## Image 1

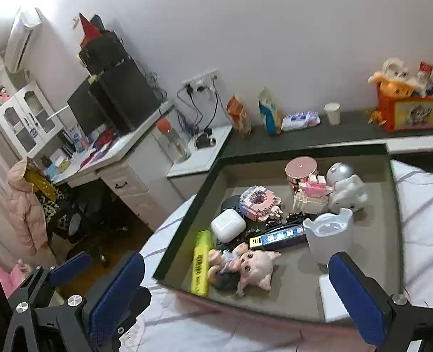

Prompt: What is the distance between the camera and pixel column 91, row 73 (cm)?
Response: 97.8 cm

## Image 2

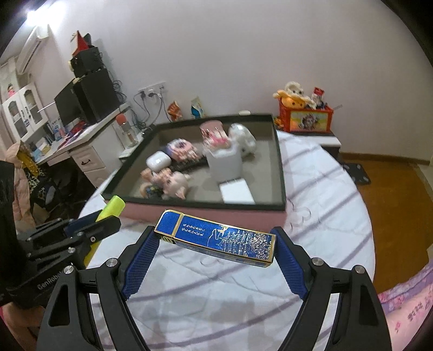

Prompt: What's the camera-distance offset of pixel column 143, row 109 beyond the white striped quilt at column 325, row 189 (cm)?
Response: 94.3 cm

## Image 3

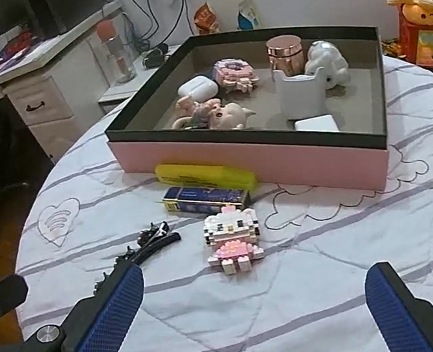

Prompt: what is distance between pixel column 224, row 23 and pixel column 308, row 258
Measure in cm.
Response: 123.7 cm

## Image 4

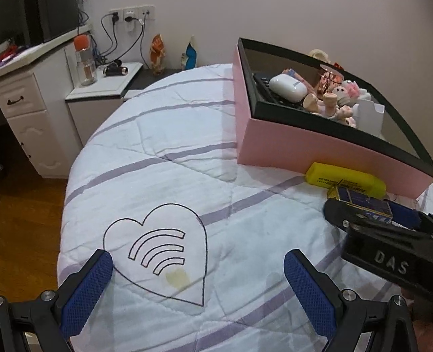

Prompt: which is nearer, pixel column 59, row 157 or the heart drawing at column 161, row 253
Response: The heart drawing at column 161, row 253

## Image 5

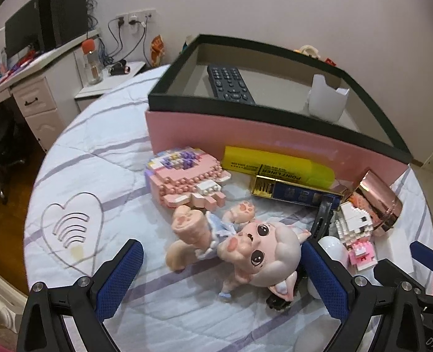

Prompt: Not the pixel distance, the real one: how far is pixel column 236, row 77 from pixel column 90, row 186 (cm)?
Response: 21.1 cm

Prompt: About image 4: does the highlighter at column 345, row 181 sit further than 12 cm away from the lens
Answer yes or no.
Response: Yes

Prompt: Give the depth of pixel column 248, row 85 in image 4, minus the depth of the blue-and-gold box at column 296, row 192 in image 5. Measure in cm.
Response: 3.0 cm

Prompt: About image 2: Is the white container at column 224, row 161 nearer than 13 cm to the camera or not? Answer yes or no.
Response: No

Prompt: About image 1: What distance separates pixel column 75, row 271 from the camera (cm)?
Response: 18.0 cm

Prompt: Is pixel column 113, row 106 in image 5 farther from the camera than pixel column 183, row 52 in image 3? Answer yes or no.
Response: No

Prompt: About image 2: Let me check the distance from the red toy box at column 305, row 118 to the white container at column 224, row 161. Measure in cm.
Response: 86.1 cm

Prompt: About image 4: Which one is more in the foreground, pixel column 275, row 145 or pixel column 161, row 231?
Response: Pixel column 161, row 231

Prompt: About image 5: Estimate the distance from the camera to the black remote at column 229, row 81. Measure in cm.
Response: 22.0 cm

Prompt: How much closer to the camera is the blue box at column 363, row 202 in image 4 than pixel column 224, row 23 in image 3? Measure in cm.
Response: 111.3 cm

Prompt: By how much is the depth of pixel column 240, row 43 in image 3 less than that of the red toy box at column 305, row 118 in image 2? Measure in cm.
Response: 36.5 cm

